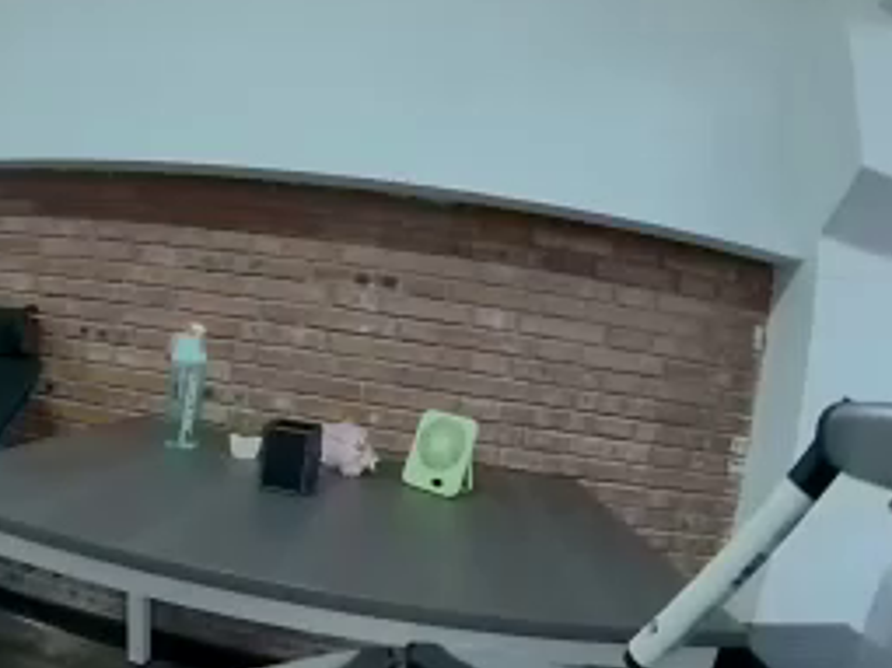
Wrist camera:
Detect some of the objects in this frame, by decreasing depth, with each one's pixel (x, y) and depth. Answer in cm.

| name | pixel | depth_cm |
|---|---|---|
| teal water bottle | [187, 389] | 112.1 |
| green square fan | [442, 456] | 110.1 |

